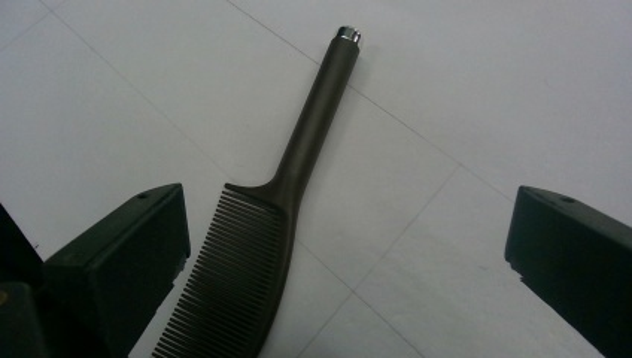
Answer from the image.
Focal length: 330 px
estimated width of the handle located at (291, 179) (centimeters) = 1.6
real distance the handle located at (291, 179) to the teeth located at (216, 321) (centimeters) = 8.3
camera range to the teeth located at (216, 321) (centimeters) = 16.8
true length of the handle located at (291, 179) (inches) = 4.4
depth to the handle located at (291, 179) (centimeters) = 17.6
